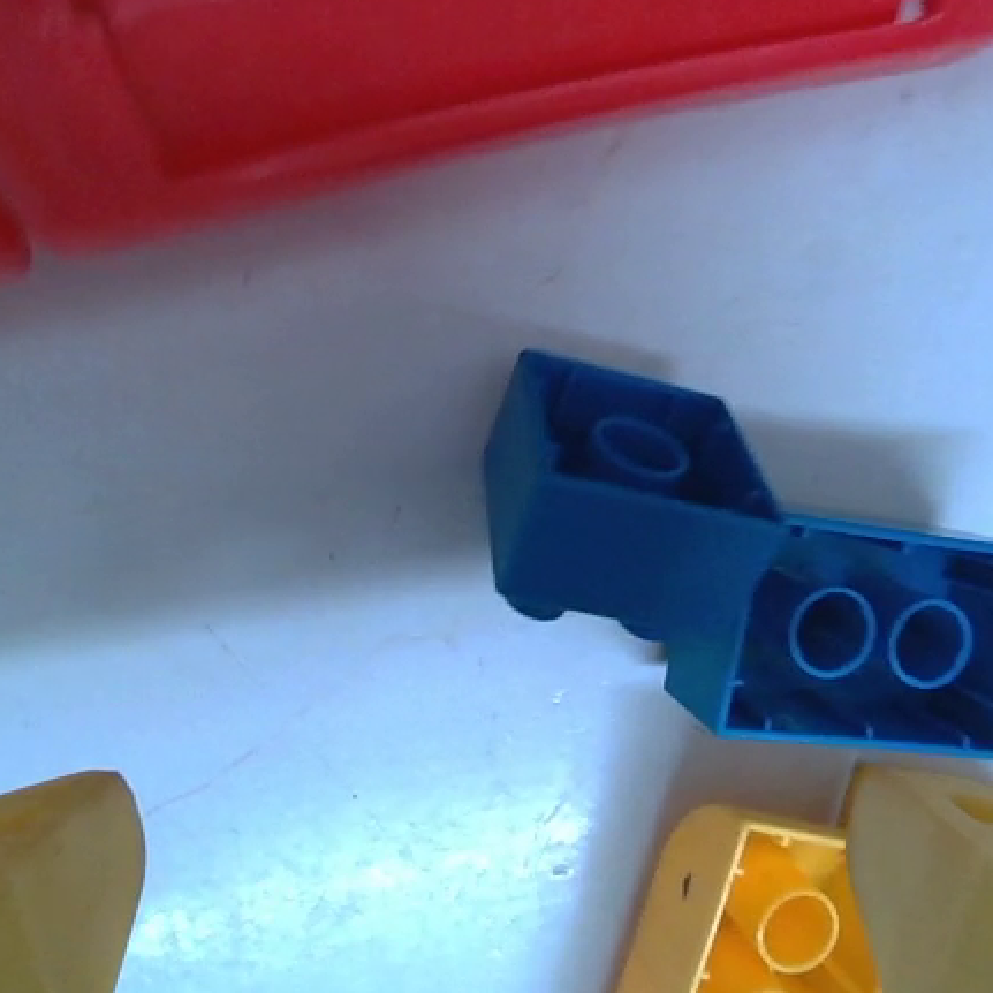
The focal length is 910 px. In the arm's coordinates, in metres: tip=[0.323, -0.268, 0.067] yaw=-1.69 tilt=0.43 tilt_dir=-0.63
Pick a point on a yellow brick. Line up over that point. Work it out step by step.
Yellow brick: pixel (766, 941)
Where the gripper would land: (425, 686)
Gap right in the image: about 0.047 m
Gap up in the image: about -0.036 m
Image right, in the arm's axes = (cos(yaw), sin(yaw)) = (cos(-1.69), sin(-1.69)) = (-0.119, -0.993)
Image up, in the arm's axes = (-sin(yaw), cos(yaw)) = (0.993, -0.119)
Move = gap right * image right + gap up * image up = 0.047 * (-0.119, -0.993) + (-0.036) * (0.993, -0.119) = (-0.041, -0.042) m
New position = tip + move = (0.323, -0.268) + (-0.041, -0.042) = (0.282, -0.310) m
Distance to move = sqrt((-0.041)^2 + (-0.042)^2) = 0.059 m
Lined up already (within 0.02 m)? 0.059 >= 0.02, so no
